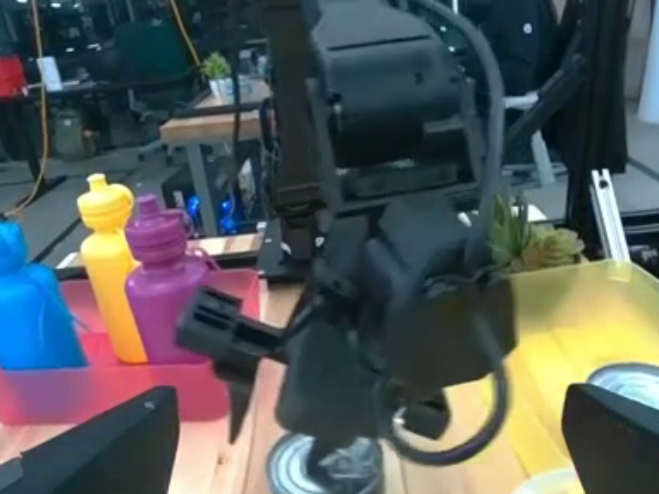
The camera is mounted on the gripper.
Seen from the wrist camera, the can at (327,482) is offset from the fingertips by 1.3 cm to the left.
Along the tool axis, the can at (327,482) sits beyond the tool tip by 23.3 cm.
